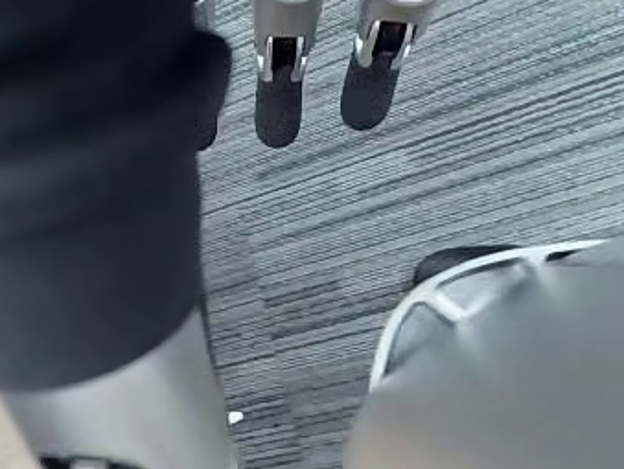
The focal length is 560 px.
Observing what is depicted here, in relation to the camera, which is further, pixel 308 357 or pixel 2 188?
pixel 308 357

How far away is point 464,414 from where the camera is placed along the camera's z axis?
0.492 ft

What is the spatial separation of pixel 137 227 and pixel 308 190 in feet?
1.90

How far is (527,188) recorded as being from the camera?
594 mm

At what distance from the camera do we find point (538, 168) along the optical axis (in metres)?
0.59

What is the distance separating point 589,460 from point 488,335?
5.4 cm

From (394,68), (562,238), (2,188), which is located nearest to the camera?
(2,188)

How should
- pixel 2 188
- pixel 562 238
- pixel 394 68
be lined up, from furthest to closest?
pixel 562 238 → pixel 394 68 → pixel 2 188

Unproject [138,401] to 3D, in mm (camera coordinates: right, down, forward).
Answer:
(-19, 18, 57)

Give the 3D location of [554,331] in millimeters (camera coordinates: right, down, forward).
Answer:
(64, 27, 164)

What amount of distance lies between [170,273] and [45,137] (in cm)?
2.2

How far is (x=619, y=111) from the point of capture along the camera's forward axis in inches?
23.18

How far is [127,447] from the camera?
0.194ft

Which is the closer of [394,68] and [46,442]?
[46,442]

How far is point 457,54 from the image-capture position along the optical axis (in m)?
0.62

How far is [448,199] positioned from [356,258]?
10.8cm

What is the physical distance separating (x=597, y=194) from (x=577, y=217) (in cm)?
2.8

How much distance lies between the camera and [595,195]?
1.915 ft

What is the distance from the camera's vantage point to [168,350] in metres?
0.06

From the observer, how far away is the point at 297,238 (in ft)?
2.06

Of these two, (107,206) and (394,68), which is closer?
(107,206)

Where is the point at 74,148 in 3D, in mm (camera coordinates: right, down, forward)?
(-20, -7, 45)

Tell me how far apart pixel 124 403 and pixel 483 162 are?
58.5cm
